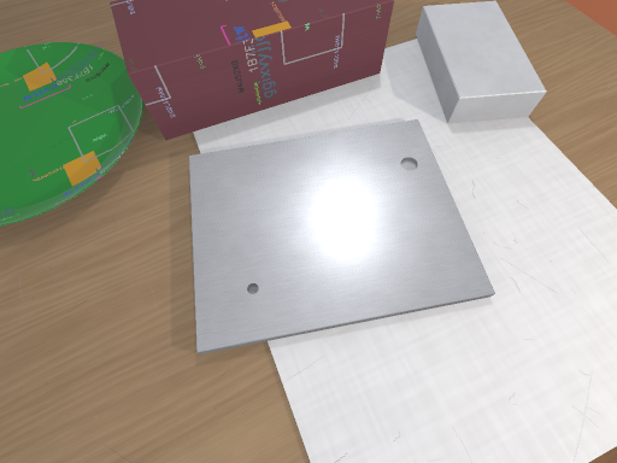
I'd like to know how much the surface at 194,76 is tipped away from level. 90 degrees
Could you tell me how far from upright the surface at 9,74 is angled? 67 degrees
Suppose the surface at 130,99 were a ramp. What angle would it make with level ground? 26 degrees
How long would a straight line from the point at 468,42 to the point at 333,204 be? 198 millimetres
